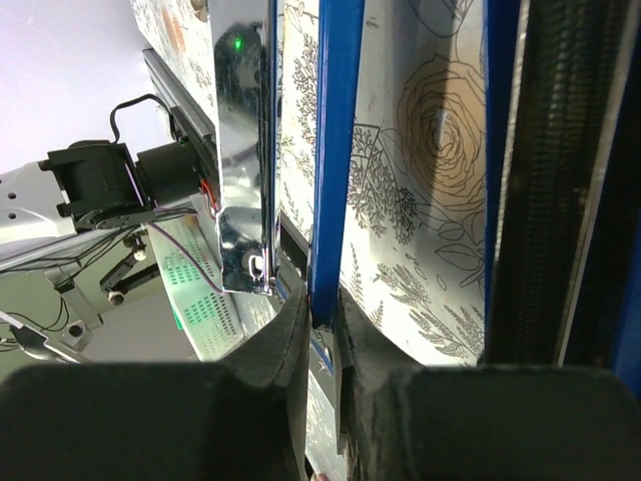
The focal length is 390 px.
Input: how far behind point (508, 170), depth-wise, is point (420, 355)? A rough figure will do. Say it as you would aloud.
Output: Three inches
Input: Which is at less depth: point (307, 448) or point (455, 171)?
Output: Point (455, 171)
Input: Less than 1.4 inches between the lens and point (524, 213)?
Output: No
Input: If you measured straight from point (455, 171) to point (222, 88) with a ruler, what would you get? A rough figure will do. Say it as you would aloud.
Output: Three inches
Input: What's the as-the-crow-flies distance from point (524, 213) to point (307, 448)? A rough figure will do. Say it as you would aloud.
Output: Twenty-four inches
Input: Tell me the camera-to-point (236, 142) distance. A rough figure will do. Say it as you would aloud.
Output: Five inches
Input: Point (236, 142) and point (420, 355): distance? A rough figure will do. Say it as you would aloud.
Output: Four inches
